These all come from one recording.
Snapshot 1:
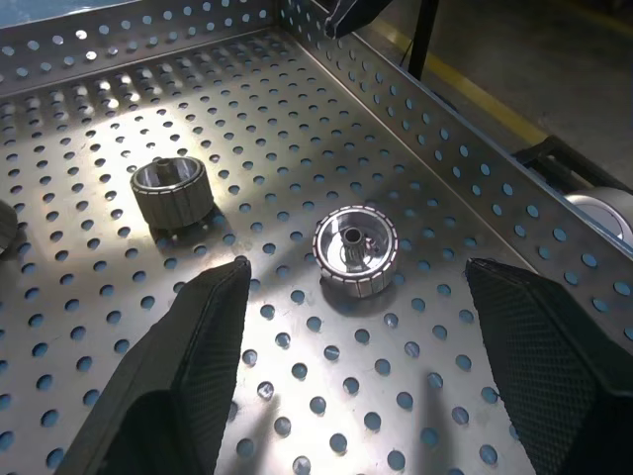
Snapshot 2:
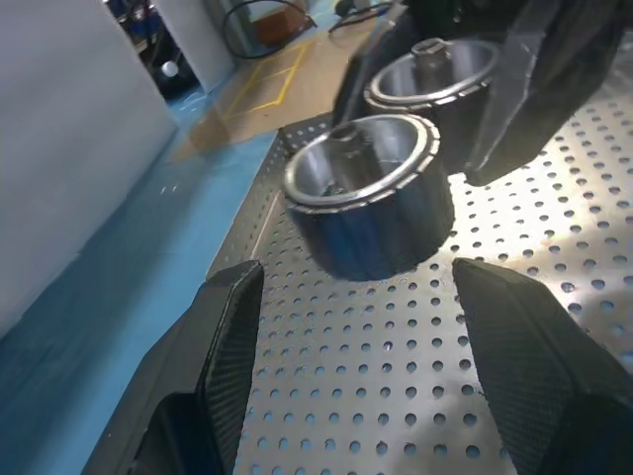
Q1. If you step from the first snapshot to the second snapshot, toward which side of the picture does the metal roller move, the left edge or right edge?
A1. right edge

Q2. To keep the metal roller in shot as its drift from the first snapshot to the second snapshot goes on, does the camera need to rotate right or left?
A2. right

